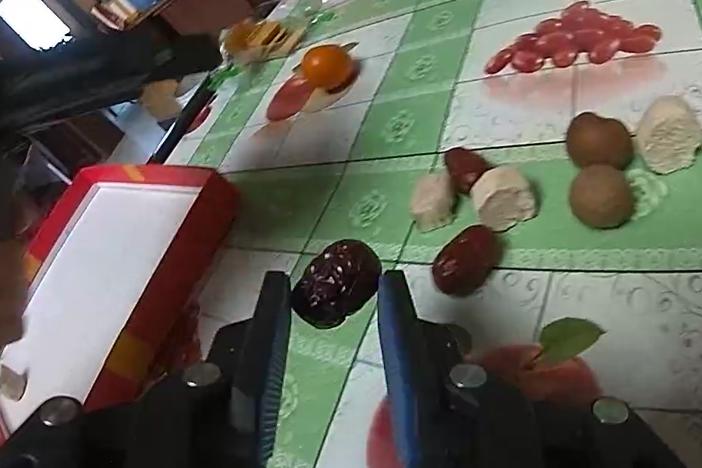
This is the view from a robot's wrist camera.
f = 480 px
Prompt: Teleop here, how wide is the dark date so I can set the jaws (millimeters)? A rough figure will do.
Response: The real width of the dark date is roughly 18 millimeters.

Prompt: Length of the dark date (longest side) (millimeters)? A rough figure will do.
Response: The longest measurement of the dark date is around 27 millimeters.

Prompt: What is the depth value of the dark date (millimeters)? A rough figure will do.
Response: In camera coordinates, the dark date has a depth of 117 millimeters.

